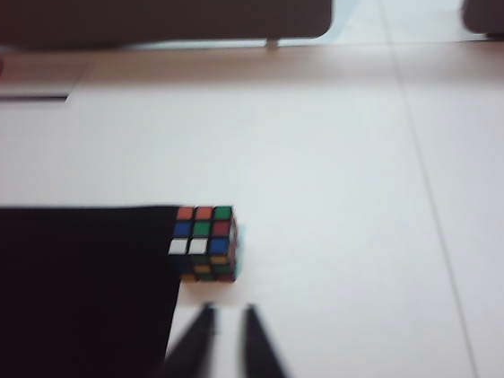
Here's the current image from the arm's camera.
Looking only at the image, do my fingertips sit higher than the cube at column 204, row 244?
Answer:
no
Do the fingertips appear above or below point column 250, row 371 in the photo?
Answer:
above
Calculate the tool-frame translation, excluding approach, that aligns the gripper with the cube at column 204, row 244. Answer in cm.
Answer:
left: 5.9 cm, then down: 19.0 cm
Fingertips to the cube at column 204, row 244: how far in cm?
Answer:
30.1 cm
